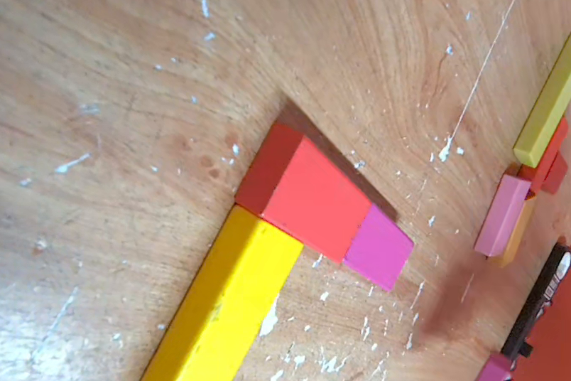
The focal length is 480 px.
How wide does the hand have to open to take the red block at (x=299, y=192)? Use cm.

2.9 centimeters

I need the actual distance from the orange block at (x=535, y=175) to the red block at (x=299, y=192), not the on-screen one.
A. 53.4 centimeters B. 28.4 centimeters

B.

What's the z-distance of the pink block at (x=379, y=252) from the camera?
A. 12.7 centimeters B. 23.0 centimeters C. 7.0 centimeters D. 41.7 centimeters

B.

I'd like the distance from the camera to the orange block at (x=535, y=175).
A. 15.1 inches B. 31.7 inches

A.

